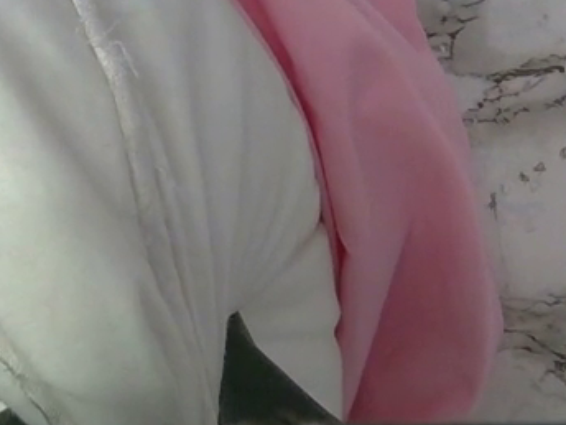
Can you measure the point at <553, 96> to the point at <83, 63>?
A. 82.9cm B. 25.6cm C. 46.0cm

B

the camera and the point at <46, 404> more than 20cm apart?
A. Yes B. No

B

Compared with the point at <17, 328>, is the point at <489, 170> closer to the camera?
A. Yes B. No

B

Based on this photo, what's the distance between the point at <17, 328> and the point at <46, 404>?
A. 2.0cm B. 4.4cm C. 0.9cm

C

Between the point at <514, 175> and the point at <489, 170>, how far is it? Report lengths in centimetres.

1.0cm

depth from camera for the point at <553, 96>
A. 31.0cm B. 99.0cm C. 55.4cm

A

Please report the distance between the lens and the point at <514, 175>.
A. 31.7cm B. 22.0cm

A

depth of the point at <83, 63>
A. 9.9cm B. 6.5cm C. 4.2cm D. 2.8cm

A

